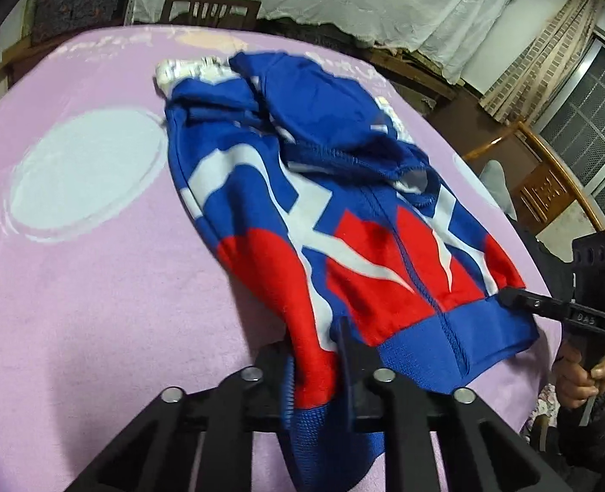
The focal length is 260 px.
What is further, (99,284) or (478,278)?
(478,278)

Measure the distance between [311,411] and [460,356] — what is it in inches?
4.38

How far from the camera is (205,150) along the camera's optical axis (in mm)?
173

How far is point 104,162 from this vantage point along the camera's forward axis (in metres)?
0.151

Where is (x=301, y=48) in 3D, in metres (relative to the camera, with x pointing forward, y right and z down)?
(0.543, -0.012, -0.512)

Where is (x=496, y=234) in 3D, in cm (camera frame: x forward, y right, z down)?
(32.7, 30.0, -2.1)

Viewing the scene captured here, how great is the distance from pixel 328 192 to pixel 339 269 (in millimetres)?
78

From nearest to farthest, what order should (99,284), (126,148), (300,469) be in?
(300,469) < (99,284) < (126,148)

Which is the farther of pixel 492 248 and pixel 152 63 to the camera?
pixel 152 63

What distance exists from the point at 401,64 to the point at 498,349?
4.948 feet

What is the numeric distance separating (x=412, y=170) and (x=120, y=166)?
0.268 metres

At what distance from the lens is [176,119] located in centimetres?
18.6

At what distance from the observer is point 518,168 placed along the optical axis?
109.1 centimetres

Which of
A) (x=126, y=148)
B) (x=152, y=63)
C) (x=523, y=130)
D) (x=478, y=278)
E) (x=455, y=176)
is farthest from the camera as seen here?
(x=523, y=130)

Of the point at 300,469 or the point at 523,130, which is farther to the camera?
the point at 523,130

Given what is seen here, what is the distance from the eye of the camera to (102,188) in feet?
0.458

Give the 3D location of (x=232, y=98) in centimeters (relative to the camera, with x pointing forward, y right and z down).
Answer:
(20.9, -6.5, -13.5)

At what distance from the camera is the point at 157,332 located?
0.357 ft

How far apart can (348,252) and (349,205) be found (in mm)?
53

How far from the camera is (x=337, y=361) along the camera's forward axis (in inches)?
4.01

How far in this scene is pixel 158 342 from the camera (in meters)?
0.106

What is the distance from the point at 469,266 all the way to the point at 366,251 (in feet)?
0.399

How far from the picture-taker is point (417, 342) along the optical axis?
5.18 inches
